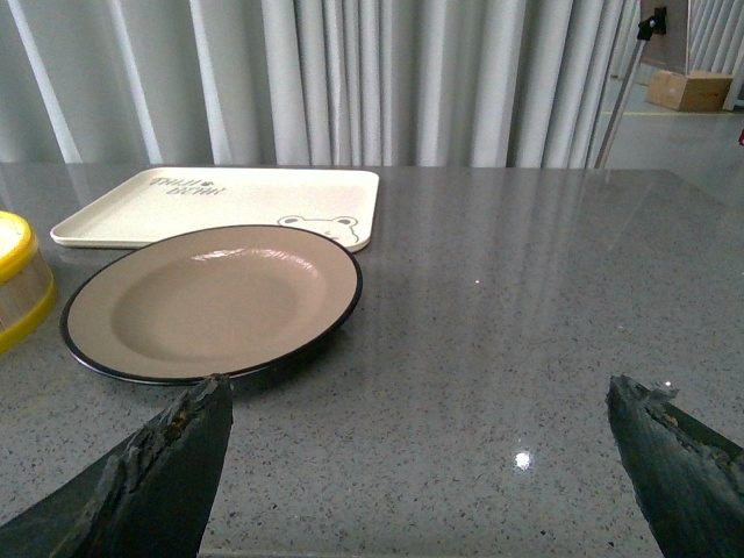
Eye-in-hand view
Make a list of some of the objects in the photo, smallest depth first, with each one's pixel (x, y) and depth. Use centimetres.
1. yellow lidded jar: [28, 294]; 38.9 cm
2. beige plate: [240, 300]; 39.6 cm
3. cream rectangular tray: [156, 204]; 64.2 cm
4. white curtain: [428, 83]; 74.5 cm

